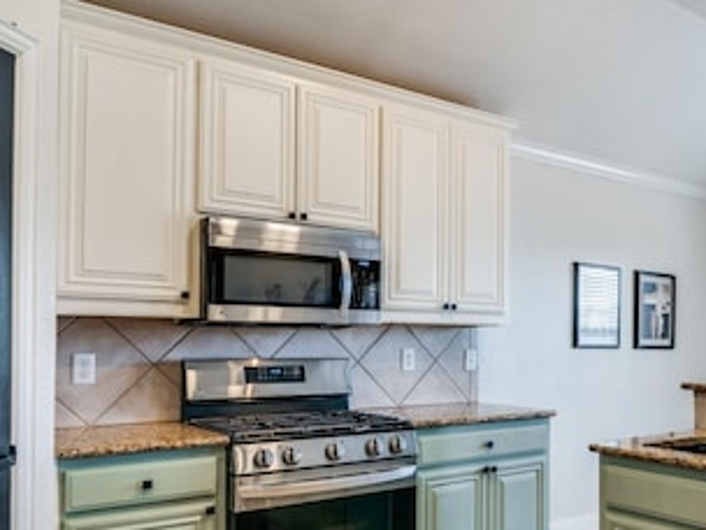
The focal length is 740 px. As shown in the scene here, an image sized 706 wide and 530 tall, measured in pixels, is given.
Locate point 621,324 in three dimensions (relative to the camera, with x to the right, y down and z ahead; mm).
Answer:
(1765, 381, 4636)

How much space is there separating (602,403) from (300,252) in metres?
2.46

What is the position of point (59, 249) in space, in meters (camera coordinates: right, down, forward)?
(-0.94, -0.03, 2.73)

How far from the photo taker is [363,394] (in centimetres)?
360

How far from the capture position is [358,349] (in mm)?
3611

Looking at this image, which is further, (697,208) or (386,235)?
(697,208)

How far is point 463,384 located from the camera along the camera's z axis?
12.9 ft

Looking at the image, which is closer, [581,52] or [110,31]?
[110,31]

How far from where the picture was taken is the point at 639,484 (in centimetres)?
212

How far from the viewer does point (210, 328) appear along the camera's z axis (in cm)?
327

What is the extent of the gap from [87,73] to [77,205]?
17.7 inches

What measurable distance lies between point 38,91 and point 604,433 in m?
3.57

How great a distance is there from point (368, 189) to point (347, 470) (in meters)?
1.23

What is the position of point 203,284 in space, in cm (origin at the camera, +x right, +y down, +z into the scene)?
(-53, 8, 291)

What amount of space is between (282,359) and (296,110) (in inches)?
41.6

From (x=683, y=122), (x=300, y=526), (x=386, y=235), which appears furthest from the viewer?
(x=683, y=122)

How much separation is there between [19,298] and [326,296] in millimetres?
1172

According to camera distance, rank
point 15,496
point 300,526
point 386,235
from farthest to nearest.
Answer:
point 386,235, point 300,526, point 15,496

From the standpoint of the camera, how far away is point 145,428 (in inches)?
114

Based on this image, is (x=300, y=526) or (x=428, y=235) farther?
(x=428, y=235)

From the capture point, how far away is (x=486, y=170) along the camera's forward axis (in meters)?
3.67

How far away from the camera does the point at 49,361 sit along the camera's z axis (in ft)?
7.79

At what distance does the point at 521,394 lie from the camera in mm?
4149
